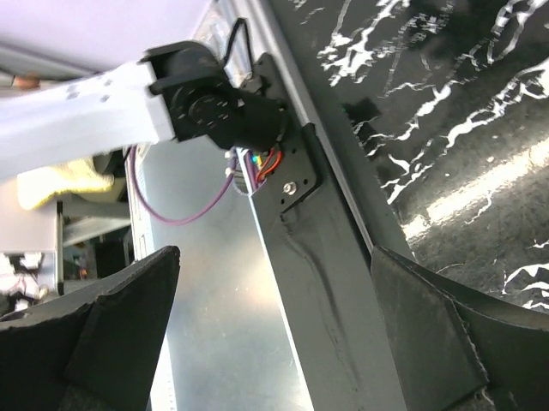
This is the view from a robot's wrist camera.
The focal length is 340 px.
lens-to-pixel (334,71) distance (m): 0.341
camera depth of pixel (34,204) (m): 1.893
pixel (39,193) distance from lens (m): 1.850
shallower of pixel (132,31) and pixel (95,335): pixel (95,335)
